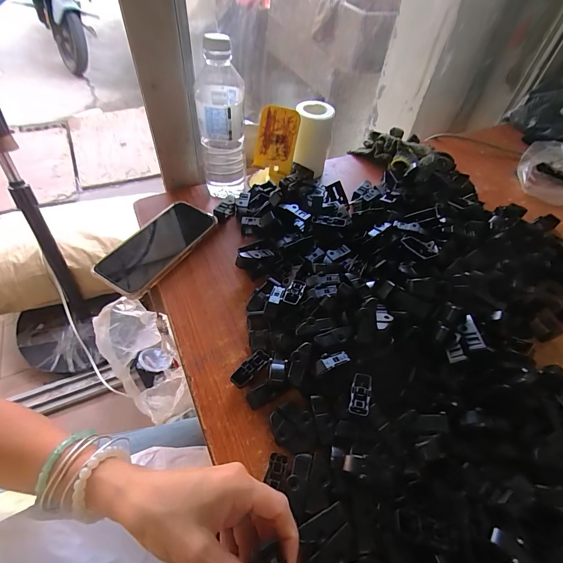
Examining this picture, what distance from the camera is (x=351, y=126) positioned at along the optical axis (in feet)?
4.702

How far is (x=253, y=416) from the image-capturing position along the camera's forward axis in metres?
0.324

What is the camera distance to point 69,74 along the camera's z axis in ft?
6.953

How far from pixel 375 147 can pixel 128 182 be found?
1.344 m

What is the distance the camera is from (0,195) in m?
1.391

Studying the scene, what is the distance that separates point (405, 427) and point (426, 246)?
0.755 ft

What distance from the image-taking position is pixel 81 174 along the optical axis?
5.020ft

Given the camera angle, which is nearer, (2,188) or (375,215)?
(375,215)

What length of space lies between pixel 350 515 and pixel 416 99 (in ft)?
3.468

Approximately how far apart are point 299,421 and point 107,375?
2.642 ft

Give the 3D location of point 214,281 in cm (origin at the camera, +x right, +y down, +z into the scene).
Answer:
(-8.9, 0.0, 43.1)

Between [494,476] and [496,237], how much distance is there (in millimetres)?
314

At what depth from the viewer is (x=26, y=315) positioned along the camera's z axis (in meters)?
0.967

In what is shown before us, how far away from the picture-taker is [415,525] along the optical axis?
0.818 ft

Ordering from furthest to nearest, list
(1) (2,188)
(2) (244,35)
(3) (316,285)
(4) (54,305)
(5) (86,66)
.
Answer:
(5) (86,66) > (1) (2,188) > (4) (54,305) > (2) (244,35) > (3) (316,285)

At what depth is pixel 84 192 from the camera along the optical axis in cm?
146.9

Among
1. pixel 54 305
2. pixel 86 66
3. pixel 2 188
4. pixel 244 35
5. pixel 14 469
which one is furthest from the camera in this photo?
pixel 86 66

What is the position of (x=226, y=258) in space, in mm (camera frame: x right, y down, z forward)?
(-78, -33, 454)

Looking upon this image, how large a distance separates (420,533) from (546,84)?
100.2cm

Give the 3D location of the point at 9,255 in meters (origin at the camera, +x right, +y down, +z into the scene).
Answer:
(-0.739, -0.071, 0.879)

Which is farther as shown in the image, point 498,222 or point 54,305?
point 54,305

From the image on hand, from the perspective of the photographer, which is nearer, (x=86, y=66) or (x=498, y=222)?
(x=498, y=222)

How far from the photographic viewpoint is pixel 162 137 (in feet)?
1.621
